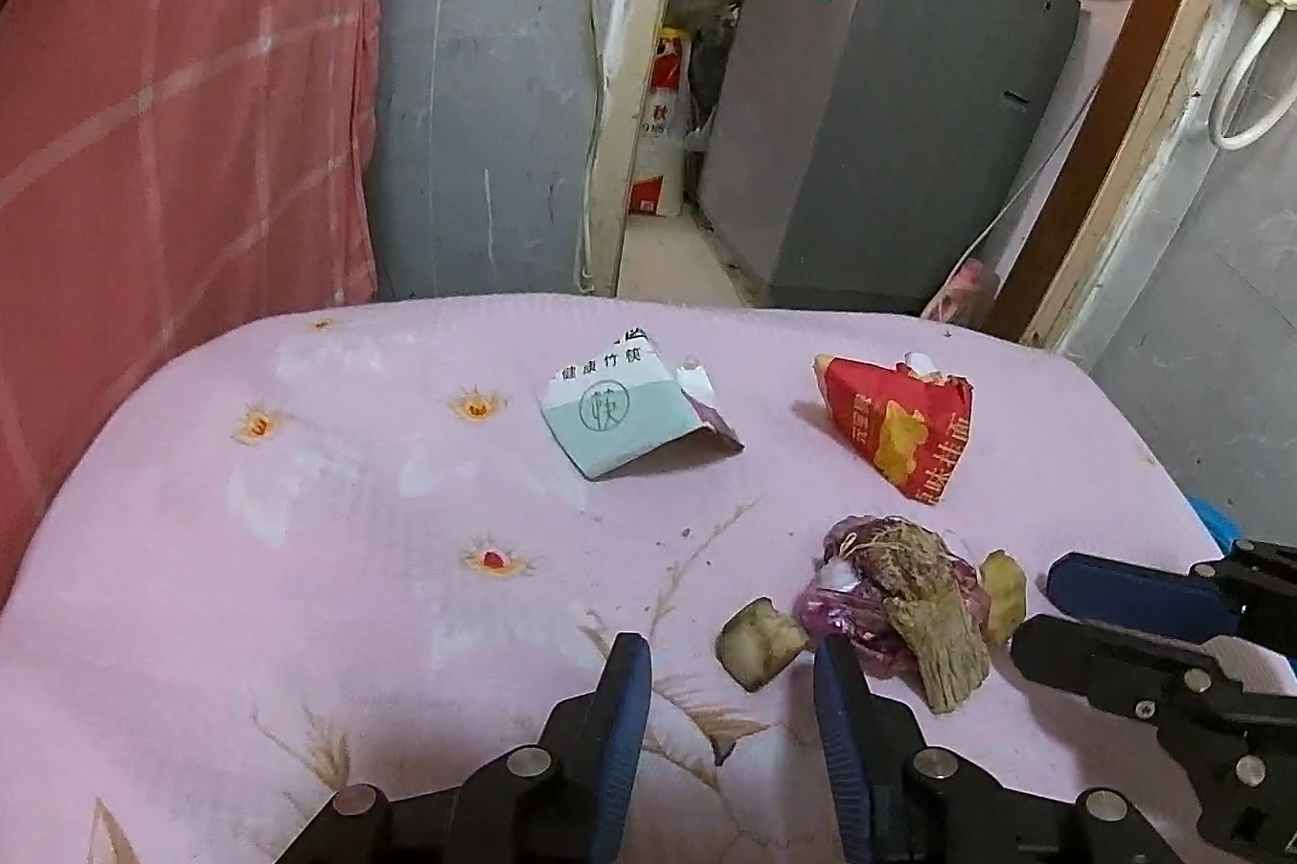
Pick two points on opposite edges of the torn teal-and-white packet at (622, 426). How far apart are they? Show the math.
Physical size ≈ 3.6 cm
Opposite edges: (567, 459), (683, 390)
Size in the image = √((683 − 567)² + (459 − 390)²) = 135 px
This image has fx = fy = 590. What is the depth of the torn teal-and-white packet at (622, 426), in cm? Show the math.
Distance from the camera = focal length × physical size ÷ size in the image = 590 × 3.6 ÷ 135 = 15.7 cm
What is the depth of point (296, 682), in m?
0.091
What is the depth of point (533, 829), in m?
0.066
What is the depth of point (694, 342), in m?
0.199
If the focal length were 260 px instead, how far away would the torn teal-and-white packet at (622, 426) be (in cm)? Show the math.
Distance from the camera = focal length × physical size ÷ size in the image = 260 × 3.6 ÷ 135 = 6.9 cm
